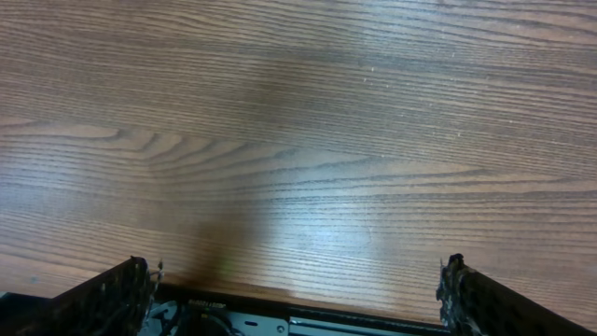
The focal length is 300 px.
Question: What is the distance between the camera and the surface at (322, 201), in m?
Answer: Roughly 0.315 meters.

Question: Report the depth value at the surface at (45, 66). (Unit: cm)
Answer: Estimated at 29.1 centimeters.

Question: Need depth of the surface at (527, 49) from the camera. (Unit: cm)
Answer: 23.9 centimeters or so.

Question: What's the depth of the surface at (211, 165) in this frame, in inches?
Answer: Estimated at 12.3 inches.

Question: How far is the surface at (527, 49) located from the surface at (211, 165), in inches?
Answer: 11.7 inches or so.

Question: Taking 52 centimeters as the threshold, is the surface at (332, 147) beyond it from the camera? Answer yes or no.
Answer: No.

